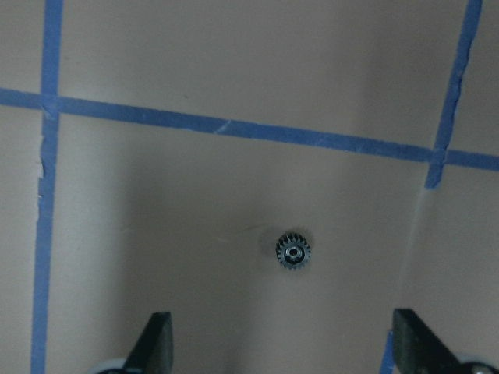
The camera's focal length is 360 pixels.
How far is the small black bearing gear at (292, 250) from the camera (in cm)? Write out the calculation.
True size ~ 2.5 cm
Opposite edges: (288, 233), (297, 268)
Apparent size = sqrt((297 - 288)**2 + (268 - 233)**2) = 36 px
Distance from the camera = focal length * true size / apparent size = 360 * 2.5 / 36 = 25.0 cm
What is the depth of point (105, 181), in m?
0.222
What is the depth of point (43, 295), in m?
0.234
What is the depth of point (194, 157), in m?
0.223
